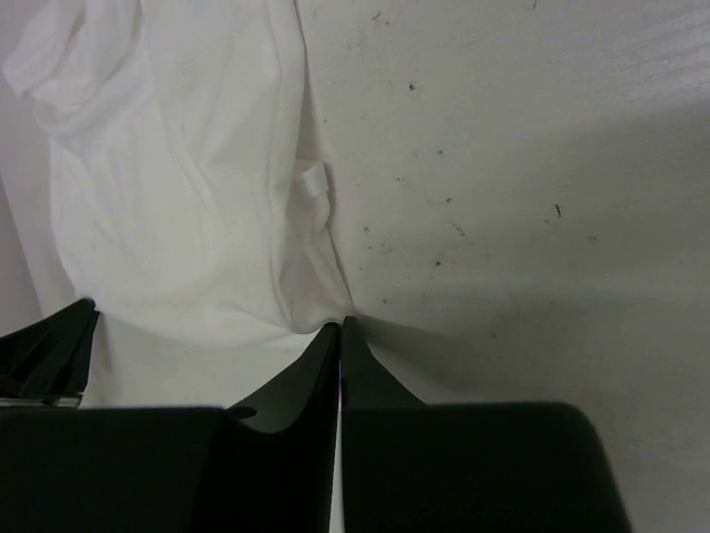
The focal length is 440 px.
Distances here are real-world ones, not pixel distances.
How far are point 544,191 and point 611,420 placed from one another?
53 millimetres

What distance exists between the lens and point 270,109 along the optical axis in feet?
0.483

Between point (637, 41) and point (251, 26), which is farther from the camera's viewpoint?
point (251, 26)

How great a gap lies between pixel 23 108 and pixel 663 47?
0.502 meters

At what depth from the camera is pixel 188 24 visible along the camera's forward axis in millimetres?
169

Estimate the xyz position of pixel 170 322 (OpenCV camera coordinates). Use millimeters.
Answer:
(-110, 31, 255)

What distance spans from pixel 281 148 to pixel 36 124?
36.8cm

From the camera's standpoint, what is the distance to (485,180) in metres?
0.103

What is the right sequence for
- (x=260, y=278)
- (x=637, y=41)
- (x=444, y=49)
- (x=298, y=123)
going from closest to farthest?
1. (x=637, y=41)
2. (x=444, y=49)
3. (x=298, y=123)
4. (x=260, y=278)

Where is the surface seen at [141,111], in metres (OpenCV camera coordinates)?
(-0.111, -0.082, 0.223)

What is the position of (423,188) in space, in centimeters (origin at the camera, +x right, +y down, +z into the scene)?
(1.8, -2.2, 11.6)

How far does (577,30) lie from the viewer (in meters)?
0.083

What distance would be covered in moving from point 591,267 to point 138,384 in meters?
0.362

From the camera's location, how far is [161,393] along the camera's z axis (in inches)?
12.47

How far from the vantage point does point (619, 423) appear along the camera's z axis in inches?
3.74

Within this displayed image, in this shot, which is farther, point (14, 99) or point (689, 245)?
point (14, 99)

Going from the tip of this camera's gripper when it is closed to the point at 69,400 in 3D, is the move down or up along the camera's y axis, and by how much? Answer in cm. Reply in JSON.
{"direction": "down", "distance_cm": 9.2}

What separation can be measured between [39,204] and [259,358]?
403 mm

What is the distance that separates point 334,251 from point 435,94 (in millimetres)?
61

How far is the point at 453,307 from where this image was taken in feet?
0.389

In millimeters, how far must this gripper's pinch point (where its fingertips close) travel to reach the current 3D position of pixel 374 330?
13

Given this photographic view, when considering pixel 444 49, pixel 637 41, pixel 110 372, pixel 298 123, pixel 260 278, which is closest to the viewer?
pixel 637 41

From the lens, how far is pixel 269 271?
6.49 inches

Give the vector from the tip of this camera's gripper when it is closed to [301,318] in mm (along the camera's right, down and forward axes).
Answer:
(-15, -2, 10)

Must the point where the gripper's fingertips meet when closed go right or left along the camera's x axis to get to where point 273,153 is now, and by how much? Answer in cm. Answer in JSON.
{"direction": "left", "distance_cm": 2.4}

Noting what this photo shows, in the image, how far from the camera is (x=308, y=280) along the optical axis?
0.507 feet

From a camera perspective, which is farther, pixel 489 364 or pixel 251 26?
pixel 251 26
